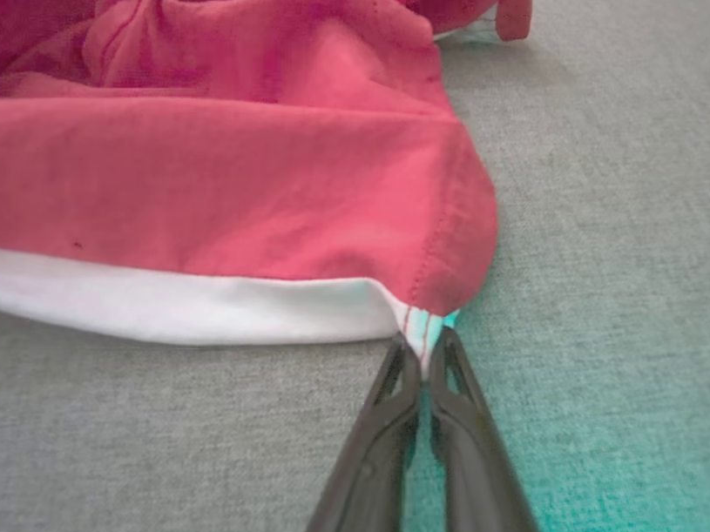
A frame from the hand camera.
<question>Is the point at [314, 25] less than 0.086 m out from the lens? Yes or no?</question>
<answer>no</answer>
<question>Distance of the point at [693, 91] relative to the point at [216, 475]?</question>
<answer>0.199 m</answer>
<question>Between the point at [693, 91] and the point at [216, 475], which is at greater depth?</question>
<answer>the point at [693, 91]</answer>
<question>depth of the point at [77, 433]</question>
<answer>0.106 m</answer>
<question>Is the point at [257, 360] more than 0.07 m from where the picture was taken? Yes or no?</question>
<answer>yes</answer>
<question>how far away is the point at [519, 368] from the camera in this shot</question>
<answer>0.095 m</answer>
